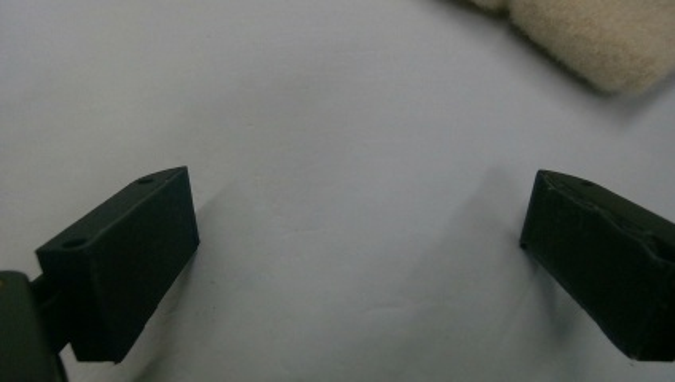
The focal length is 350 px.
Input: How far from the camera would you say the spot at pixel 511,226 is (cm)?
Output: 10.2 cm
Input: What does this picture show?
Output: It shows an open pair of black gripper fingers above a light grey surface, with a fuzzy beige item partly in view at the top right.
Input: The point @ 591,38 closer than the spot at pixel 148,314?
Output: no
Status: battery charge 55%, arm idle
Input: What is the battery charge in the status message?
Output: The battery charge is 55%.
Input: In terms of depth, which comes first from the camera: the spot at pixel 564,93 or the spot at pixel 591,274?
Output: the spot at pixel 591,274
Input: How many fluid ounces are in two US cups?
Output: There are 16 US fluid ounces in two US cups.
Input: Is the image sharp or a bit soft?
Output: A bit soft and grainy.
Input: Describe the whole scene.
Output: Two black gripper jaws reach in from the left and right sides over a plain pale grey surface. Part of a fuzzy tan object shows in the top right corner. The space between the jaws is empty apart from soft shadows.
